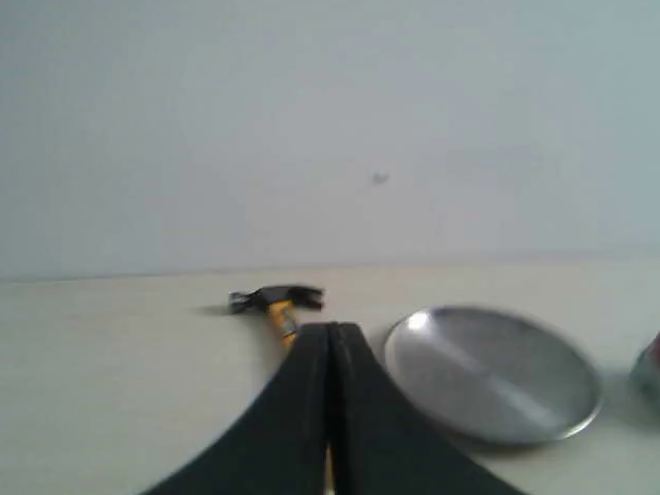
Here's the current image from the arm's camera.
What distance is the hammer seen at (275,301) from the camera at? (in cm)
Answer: around 59.0 centimeters
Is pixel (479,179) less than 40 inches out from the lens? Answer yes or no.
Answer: yes
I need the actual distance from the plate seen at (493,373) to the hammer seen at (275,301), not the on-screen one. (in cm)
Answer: around 24.2 centimeters
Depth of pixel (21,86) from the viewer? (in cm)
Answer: around 58.4 centimeters
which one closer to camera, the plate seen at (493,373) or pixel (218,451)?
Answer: pixel (218,451)
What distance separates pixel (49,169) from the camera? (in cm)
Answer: around 62.5 centimeters
